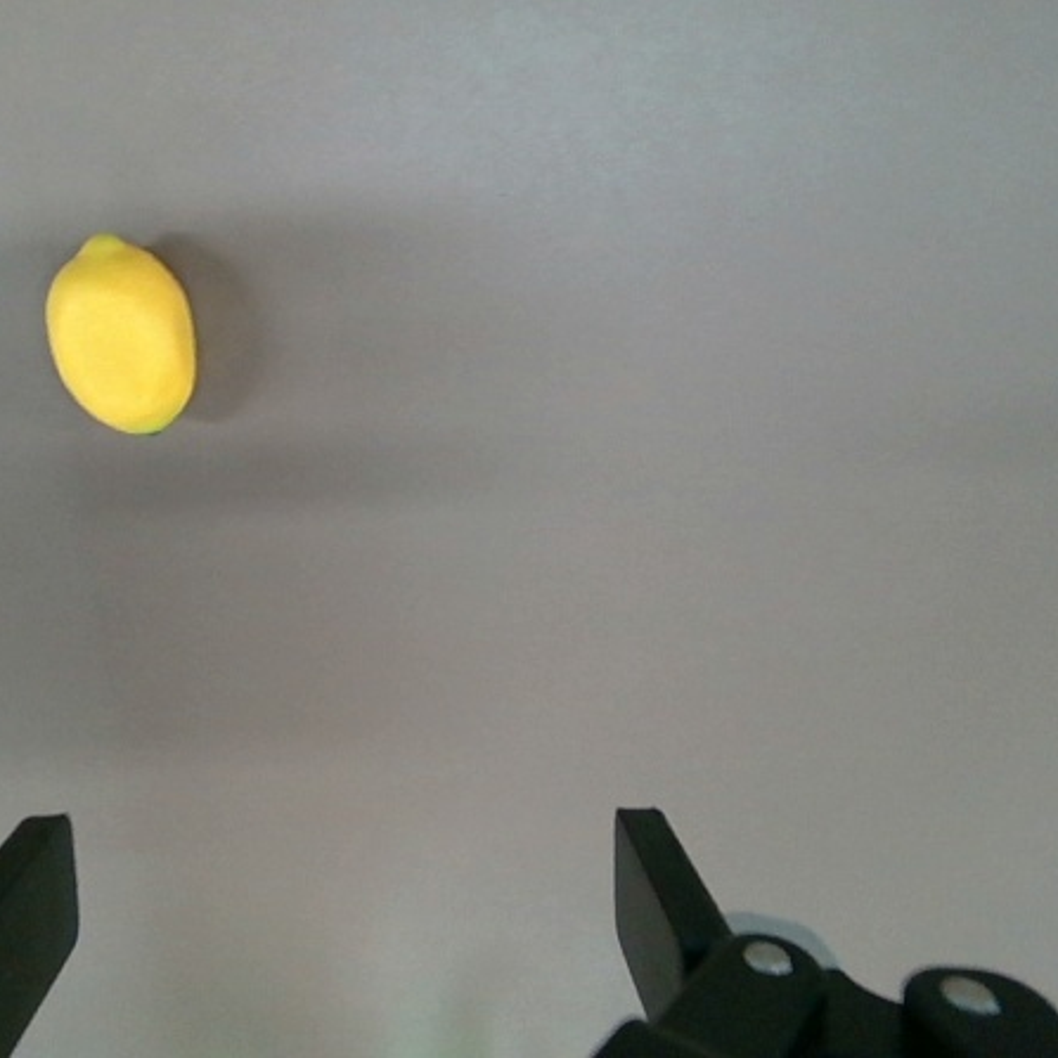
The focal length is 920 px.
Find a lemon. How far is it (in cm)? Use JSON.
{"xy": [119, 311], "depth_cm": 39.6}
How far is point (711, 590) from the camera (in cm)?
50.3
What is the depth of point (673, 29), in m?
0.408
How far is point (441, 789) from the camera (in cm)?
54.9
